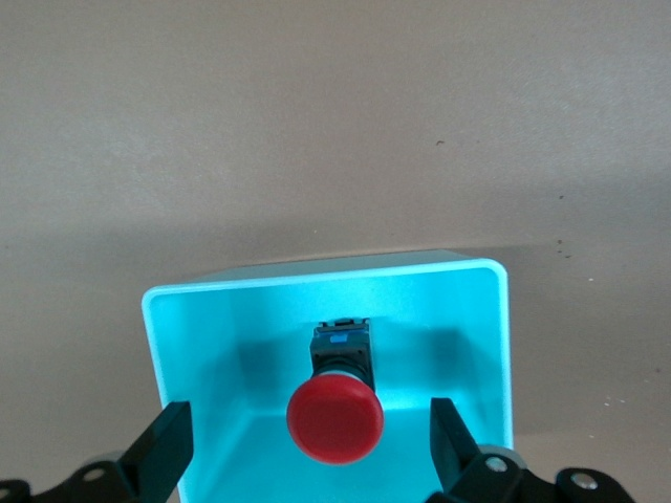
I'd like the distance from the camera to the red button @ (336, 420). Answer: Around 15.2 cm.
